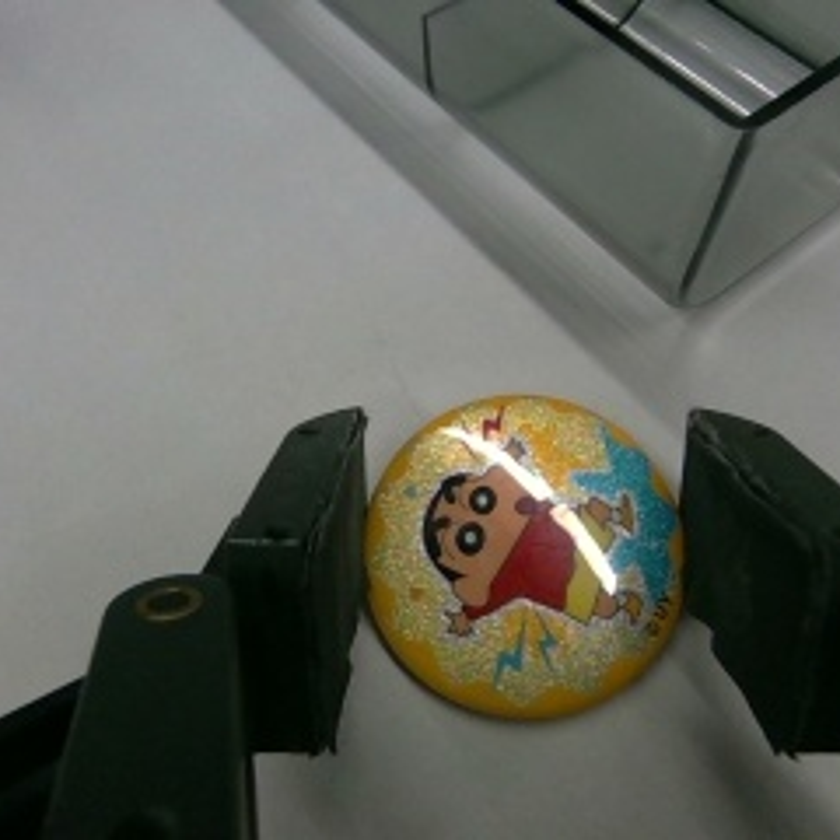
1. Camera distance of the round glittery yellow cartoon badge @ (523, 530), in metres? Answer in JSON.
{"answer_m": 0.089}
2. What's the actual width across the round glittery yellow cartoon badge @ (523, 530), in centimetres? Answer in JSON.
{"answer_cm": 3.6}
